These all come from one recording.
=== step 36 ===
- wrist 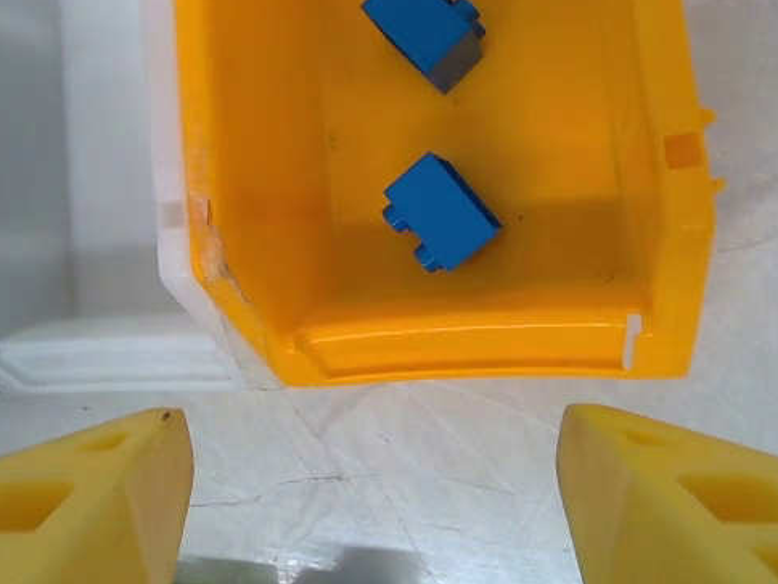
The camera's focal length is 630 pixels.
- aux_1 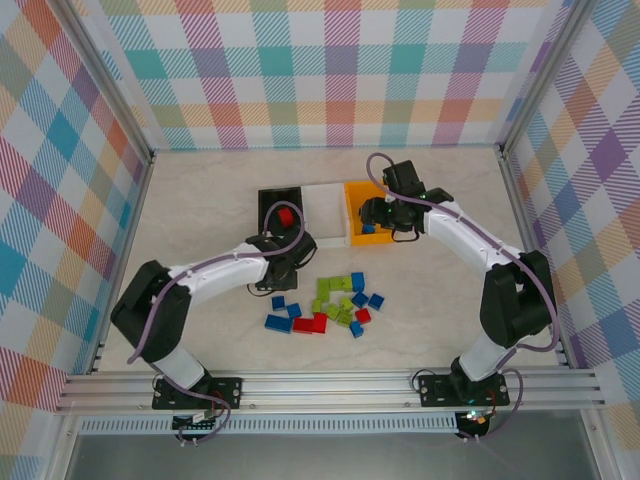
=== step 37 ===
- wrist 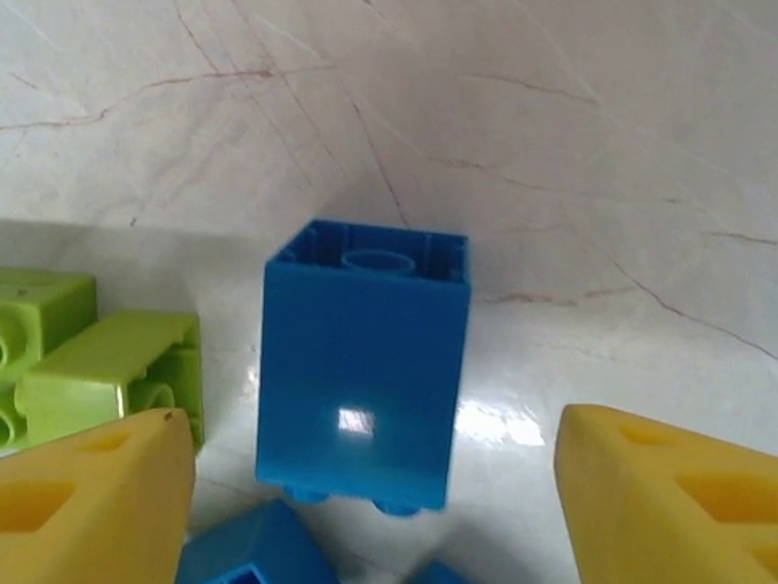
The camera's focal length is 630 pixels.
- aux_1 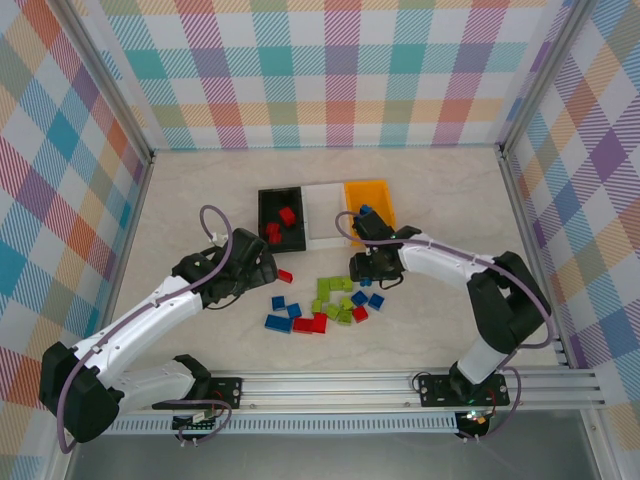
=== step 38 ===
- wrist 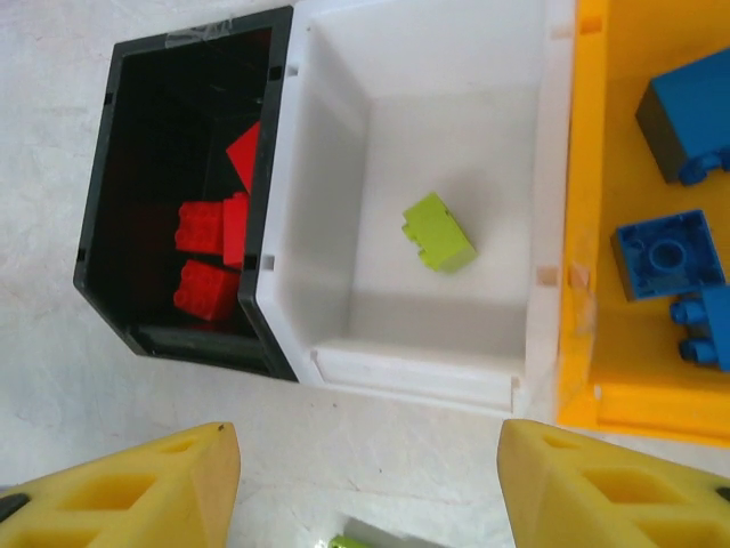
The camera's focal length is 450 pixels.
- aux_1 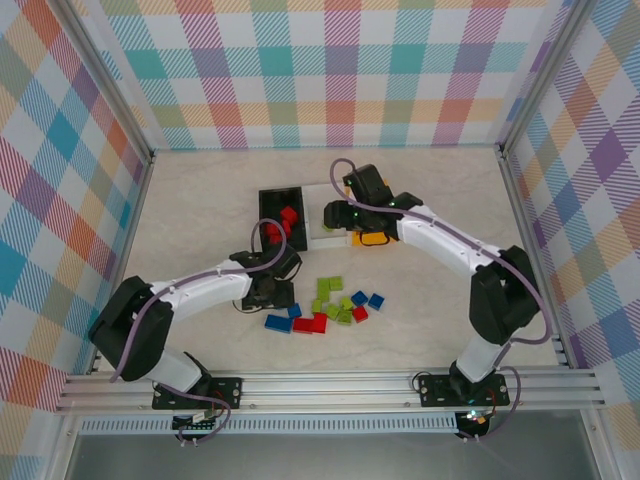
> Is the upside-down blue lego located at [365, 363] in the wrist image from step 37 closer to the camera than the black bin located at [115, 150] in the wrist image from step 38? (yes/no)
yes
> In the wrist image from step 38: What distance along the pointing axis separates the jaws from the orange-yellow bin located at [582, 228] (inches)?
2.8 inches
